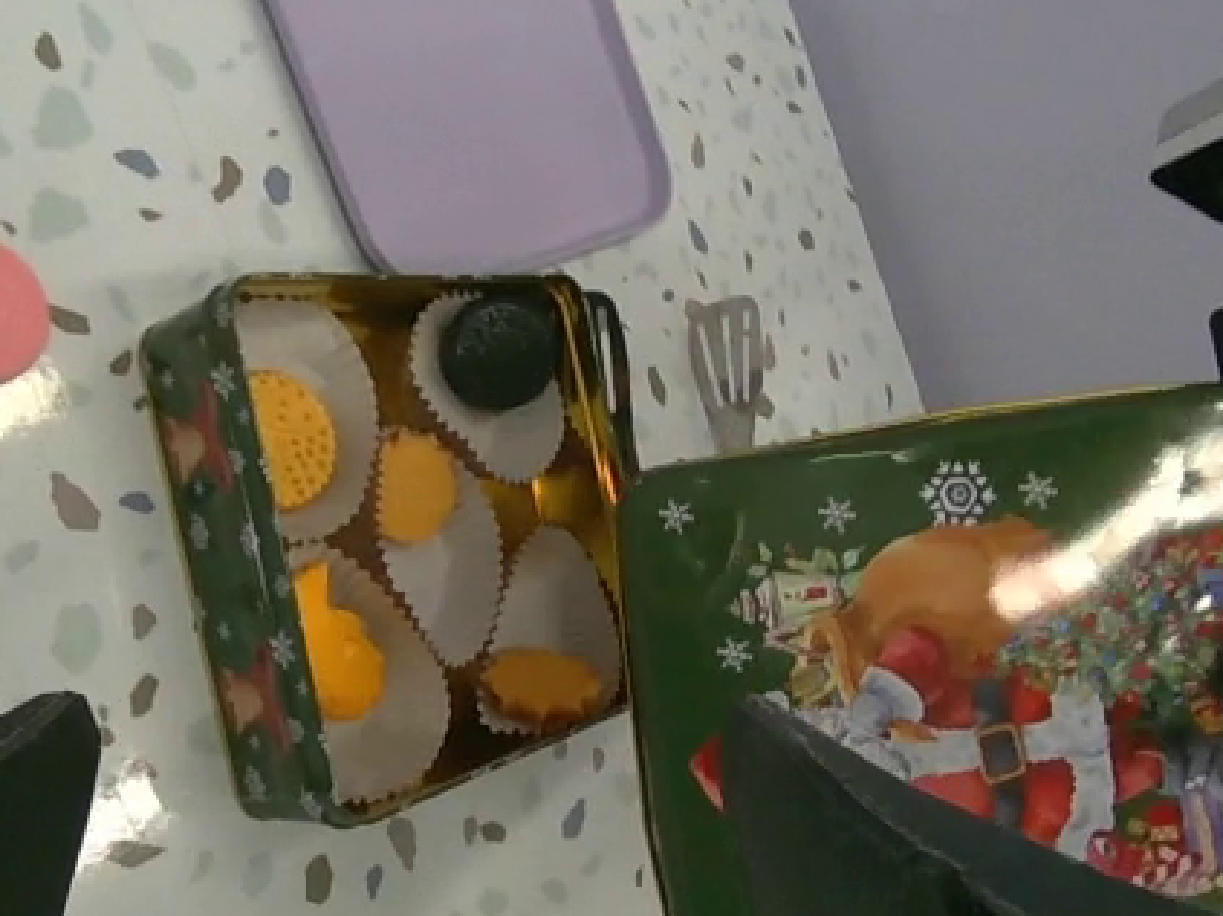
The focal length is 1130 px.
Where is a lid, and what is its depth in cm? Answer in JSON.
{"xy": [1001, 602], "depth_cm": 28.9}
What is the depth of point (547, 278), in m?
0.437
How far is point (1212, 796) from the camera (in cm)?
27.6
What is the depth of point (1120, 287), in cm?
71.1
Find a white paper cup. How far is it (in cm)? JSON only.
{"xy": [513, 446], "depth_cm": 43.8}
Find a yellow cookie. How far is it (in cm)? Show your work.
Location: (293, 423)
Edges: (285, 373), (312, 497)
Apparent size = √((312 - 285)² + (497 - 373)²) = 127 px
True size ≈ 4.3 cm
Distance from the camera = focal length · true size / apparent size = 1130 · 4.3 / 127 = 38.3 cm
